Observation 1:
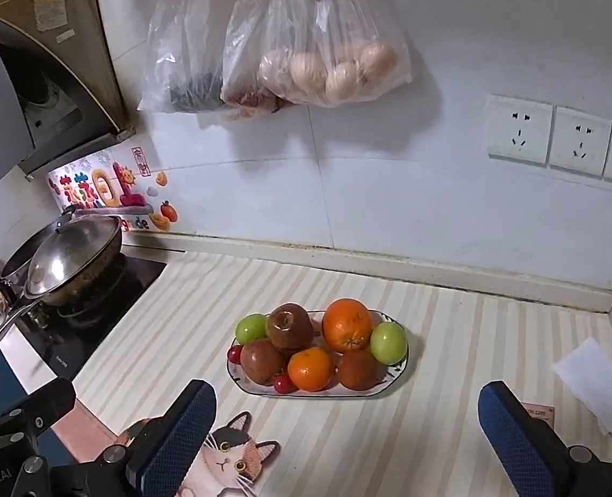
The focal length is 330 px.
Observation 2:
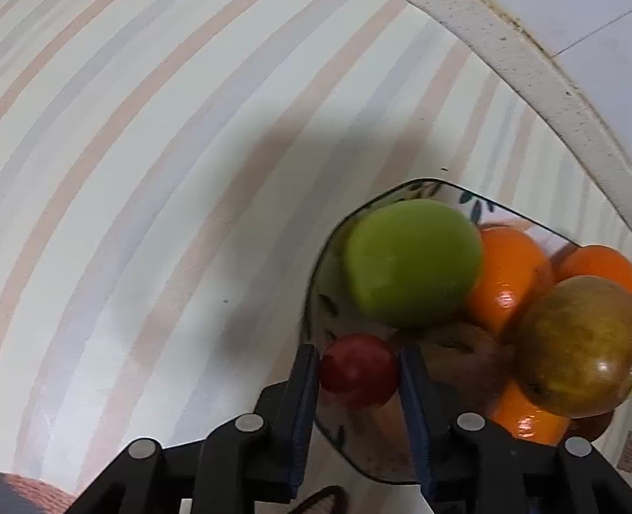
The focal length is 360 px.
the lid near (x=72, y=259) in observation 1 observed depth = 24.7 inches
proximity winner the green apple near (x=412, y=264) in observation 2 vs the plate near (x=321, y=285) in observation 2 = the green apple
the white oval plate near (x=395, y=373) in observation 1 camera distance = 16.5 inches
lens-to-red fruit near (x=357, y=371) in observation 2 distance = 4.3 inches
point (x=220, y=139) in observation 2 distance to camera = 6.9 inches
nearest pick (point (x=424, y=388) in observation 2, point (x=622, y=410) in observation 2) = point (x=424, y=388) in observation 2
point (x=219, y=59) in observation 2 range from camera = 7.0 inches
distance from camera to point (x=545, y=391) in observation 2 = 4.5 inches
